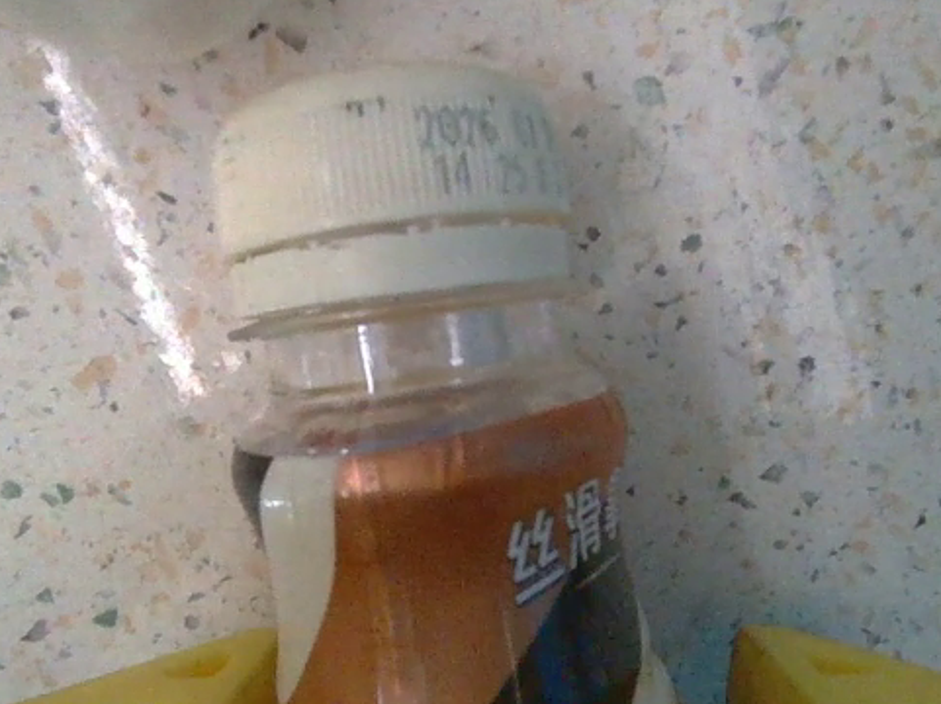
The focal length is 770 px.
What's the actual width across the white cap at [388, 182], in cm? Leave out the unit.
2.0
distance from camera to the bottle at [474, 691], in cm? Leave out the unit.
6.1
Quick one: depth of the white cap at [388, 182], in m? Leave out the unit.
0.065
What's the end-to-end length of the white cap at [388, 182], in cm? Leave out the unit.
3.3
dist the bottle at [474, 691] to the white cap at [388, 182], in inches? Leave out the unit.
1.7
